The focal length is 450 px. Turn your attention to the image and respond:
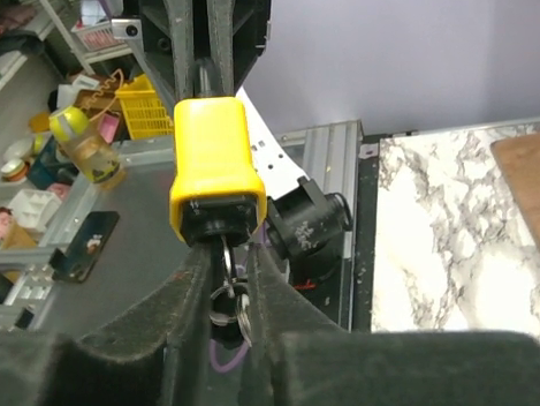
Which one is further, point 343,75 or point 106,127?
point 106,127

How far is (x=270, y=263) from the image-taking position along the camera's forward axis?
0.122 meters

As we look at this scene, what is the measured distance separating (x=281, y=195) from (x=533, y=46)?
42.7cm

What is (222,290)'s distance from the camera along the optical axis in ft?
0.465

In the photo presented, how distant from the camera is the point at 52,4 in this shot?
2.201m

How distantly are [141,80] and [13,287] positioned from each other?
1532 mm

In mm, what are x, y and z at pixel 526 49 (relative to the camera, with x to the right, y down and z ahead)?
(358, -215, 636)

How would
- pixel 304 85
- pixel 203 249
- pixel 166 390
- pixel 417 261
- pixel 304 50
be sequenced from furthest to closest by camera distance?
pixel 304 85, pixel 304 50, pixel 417 261, pixel 203 249, pixel 166 390

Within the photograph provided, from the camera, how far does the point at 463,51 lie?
0.657 m

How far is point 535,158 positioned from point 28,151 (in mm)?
2394

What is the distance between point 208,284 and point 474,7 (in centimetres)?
62.9

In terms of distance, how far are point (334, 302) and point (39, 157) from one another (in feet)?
6.908

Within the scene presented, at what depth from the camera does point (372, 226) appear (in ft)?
2.099

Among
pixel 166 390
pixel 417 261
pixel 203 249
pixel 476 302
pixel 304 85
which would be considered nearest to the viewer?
pixel 166 390

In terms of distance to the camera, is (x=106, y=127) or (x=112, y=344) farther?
(x=106, y=127)

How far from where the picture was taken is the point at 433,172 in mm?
668

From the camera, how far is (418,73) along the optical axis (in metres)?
0.696

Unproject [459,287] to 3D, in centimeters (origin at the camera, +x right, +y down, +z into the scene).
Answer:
(22.3, 9.9, 54.1)

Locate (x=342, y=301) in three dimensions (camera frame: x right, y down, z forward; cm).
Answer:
(9.0, 12.3, 57.2)

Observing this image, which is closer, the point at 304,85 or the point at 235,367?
the point at 235,367

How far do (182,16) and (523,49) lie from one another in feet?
2.066

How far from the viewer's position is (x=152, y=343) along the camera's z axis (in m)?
0.071

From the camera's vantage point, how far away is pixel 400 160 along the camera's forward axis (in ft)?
2.304
